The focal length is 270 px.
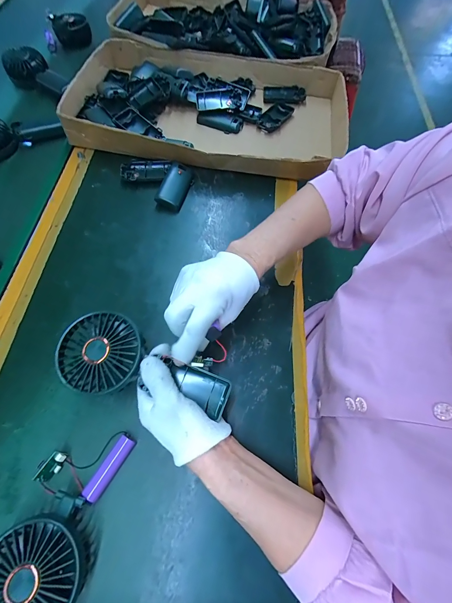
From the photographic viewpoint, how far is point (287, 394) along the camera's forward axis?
1.147 feet

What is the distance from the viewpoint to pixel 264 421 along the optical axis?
0.335m

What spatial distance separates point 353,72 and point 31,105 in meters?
1.122

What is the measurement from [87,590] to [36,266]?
0.389 m

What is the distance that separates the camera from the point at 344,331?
0.293m

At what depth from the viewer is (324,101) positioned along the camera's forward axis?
0.612 metres

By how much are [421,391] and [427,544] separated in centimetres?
10.4

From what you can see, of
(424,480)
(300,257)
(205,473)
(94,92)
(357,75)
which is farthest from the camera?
(357,75)

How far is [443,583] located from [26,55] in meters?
1.023

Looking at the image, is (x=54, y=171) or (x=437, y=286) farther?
(x=54, y=171)

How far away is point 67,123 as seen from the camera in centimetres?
47.8

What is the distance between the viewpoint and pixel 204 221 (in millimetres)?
467

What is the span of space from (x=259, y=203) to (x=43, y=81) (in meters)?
0.565

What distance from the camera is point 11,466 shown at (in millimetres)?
302

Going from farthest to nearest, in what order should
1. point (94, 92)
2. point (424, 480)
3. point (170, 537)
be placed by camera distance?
point (94, 92) → point (170, 537) → point (424, 480)

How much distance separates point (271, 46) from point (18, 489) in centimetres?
95.1

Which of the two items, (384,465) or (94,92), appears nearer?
(384,465)

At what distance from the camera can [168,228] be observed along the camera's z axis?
1.511 ft

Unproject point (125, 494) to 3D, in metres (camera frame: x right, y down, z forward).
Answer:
(-0.109, 0.208, 0.294)

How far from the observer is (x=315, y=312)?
0.473 m

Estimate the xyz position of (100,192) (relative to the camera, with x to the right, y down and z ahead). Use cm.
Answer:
(-22.1, -19.2, 47.8)

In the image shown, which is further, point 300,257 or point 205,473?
point 300,257

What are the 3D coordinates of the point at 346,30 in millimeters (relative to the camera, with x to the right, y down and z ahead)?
(780, -1757, 1766)
